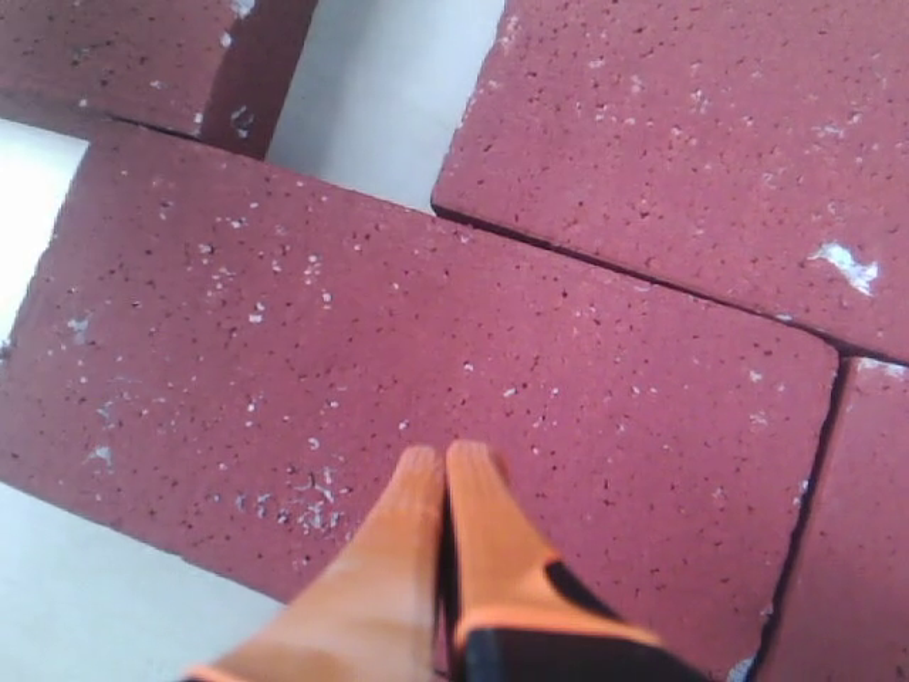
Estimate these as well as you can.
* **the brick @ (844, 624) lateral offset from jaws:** Right 10.0 centimetres
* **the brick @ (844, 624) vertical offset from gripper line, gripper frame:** Down 6.4 centimetres
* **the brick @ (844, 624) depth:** 17.8 centimetres
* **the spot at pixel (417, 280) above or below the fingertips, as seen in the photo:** Above
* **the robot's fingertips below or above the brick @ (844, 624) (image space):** Above
